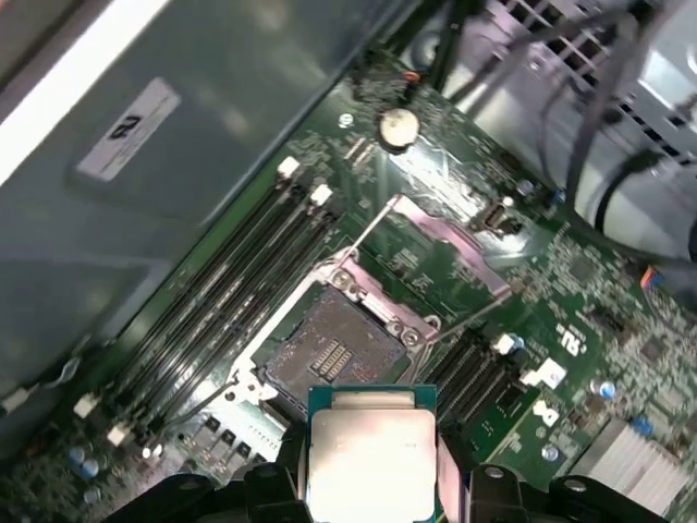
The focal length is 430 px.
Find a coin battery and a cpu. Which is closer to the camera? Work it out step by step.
Coin battery: at (396, 128), depth ≈ 22.0 cm
Cpu: at (370, 452), depth ≈ 14.6 cm
Comparison: 14.6 < 22.0
Answer: cpu
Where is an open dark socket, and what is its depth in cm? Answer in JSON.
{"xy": [326, 350], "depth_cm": 22.1}
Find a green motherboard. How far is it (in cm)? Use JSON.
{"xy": [566, 294], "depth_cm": 23.0}
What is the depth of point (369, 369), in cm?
22.1
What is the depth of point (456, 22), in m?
0.236
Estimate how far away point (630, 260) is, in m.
0.231
